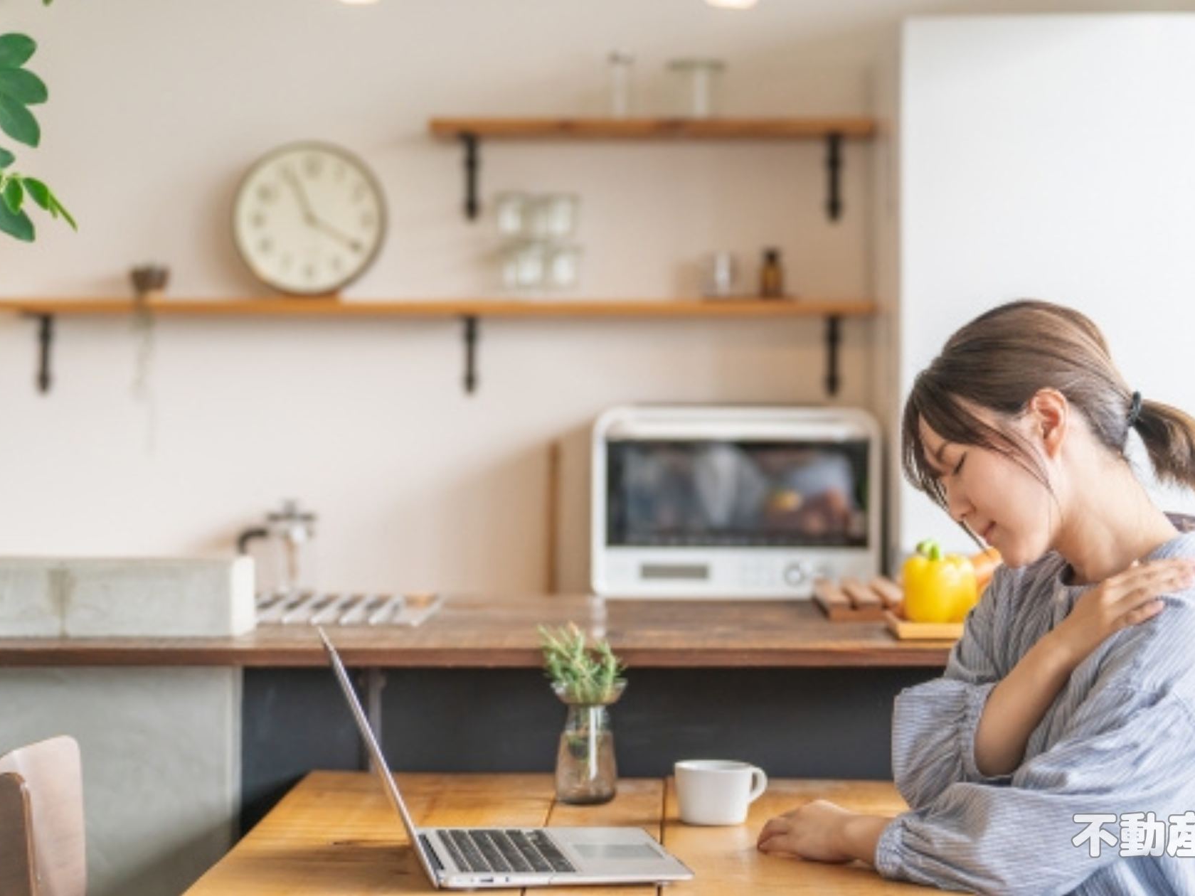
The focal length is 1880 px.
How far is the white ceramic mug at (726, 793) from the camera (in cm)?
231.4
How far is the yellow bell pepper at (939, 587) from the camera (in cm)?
280.5
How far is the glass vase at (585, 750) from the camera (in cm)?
243.6
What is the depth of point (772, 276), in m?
4.633
